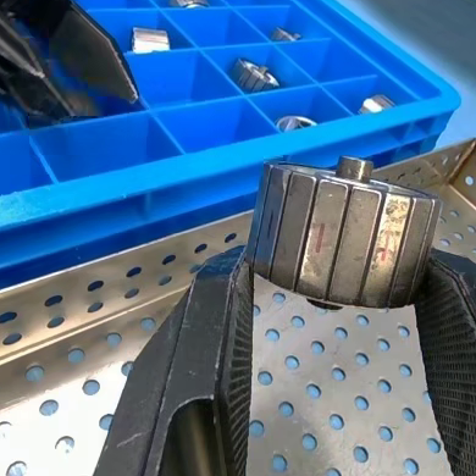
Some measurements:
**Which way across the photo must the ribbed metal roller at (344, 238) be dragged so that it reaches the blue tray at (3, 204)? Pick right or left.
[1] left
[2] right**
[1] left

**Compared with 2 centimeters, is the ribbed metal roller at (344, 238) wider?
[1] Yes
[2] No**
[1] Yes

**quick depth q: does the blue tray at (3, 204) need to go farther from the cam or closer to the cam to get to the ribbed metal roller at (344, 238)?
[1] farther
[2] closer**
[2] closer

